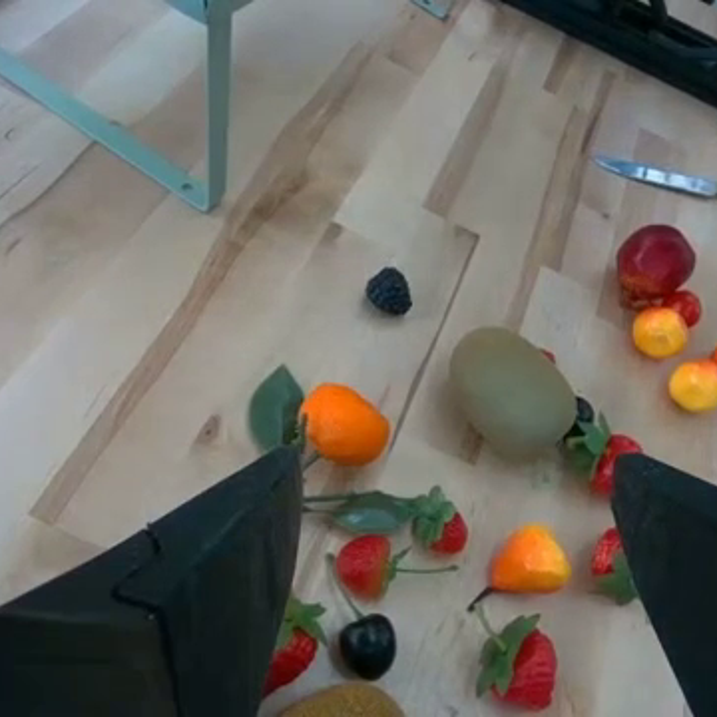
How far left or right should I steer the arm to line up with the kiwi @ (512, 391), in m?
My estimate is 0.044 metres to the right.
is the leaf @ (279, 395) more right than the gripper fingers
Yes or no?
No.
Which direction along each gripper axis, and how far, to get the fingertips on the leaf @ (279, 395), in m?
The hand-frame displacement from the fingertips to the leaf @ (279, 395) is 0.071 metres to the left, 0.069 metres down and 0.200 metres forward.
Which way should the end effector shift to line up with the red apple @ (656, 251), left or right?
The red apple @ (656, 251)? right.
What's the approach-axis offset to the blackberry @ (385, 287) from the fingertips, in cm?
25.4 centimetres in the pointing direction.
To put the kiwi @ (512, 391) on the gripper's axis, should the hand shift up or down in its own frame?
For pointing at the kiwi @ (512, 391), the required vertical shift in the end effector's frame is down.
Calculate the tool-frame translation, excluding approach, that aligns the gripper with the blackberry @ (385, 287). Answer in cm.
The alignment correction needed for the blackberry @ (385, 287) in the gripper frame is 2.0 centimetres to the left and 2.7 centimetres down.
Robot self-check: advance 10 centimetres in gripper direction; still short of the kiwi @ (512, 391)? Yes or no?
Yes.
